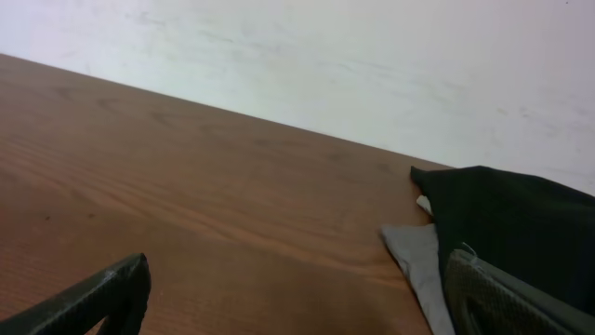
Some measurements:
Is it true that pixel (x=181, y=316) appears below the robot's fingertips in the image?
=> Yes.
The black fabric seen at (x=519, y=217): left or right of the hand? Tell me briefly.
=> Measured against the claw, the black fabric lies right.
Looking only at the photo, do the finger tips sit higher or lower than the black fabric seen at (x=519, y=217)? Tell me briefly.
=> In the photo, the finger tips appear lower than the black fabric seen at (x=519, y=217).
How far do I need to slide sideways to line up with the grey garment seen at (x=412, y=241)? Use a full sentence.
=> Taken left-right from the claw, the grey garment seen at (x=412, y=241) is located 13.8 cm right.
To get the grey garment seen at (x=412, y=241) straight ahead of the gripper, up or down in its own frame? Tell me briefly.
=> You'd move down.
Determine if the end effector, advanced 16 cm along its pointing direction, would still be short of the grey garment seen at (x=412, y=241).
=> yes
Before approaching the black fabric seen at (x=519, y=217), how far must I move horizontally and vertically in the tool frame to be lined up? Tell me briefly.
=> Go 28.3 cm right and 14.5 cm down.
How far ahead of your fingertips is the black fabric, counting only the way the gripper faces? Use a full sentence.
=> Depth-wise, along the approach, the black fabric lies in front of the fingers by 24.8 cm.
